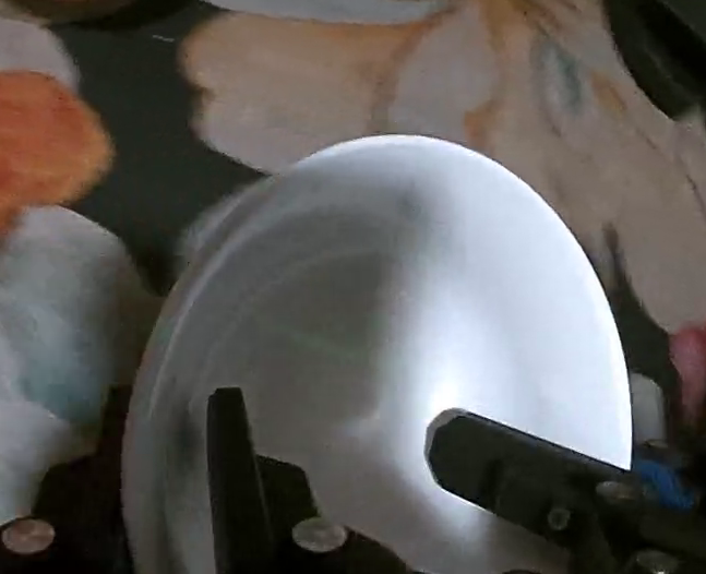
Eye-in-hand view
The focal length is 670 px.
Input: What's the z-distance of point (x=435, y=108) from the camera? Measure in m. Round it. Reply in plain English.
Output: 0.31 m from the camera.
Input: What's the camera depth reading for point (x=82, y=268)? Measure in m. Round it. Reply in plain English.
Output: Maybe 0.22 m.
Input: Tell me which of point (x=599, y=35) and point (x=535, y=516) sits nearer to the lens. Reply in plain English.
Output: Point (x=535, y=516), by the look of it.
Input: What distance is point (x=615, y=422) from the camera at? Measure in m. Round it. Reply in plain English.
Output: Roughly 0.14 m from the viewpoint.
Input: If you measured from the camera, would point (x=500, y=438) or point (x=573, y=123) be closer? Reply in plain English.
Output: Point (x=500, y=438).
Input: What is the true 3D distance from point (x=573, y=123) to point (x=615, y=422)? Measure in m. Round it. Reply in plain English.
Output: About 0.26 m.
